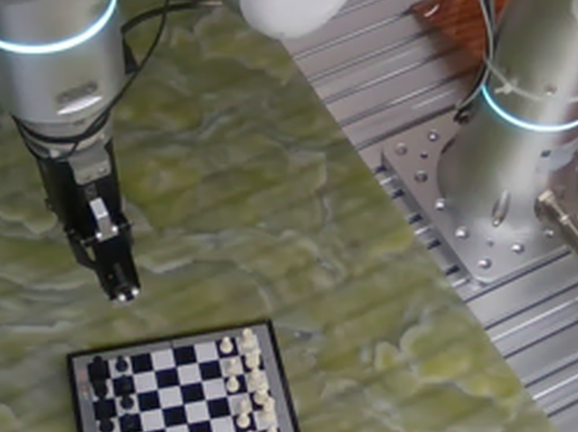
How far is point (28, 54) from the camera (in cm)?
69.0
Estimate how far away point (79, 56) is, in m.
0.698
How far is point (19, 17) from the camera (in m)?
0.653
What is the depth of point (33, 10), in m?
0.647
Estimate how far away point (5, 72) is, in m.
0.702
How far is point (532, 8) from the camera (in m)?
0.978
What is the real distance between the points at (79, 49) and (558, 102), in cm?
53.9
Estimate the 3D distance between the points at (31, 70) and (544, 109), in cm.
56.1
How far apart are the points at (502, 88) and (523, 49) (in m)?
0.060
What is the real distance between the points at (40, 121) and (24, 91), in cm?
2.9
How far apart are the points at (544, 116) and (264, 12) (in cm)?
51.5
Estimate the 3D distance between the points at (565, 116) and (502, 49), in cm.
9.4
